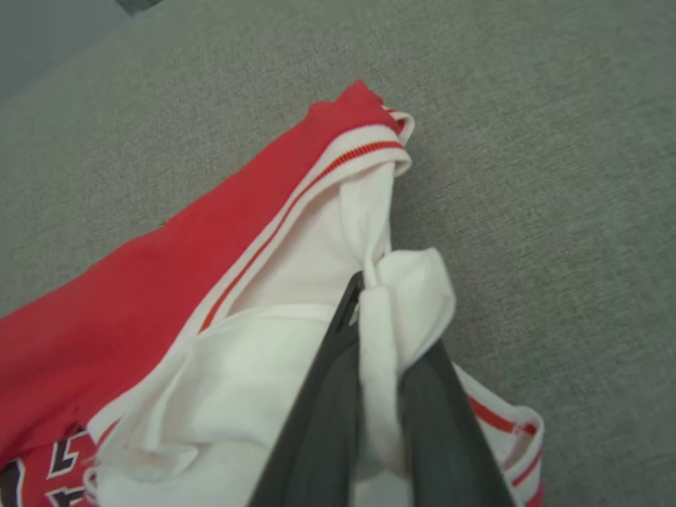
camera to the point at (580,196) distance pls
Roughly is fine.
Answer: Approximately 130 mm.
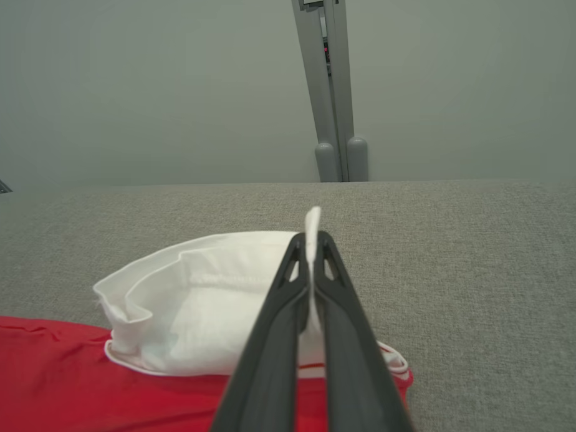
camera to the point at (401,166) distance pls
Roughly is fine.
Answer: Approximately 584 mm.
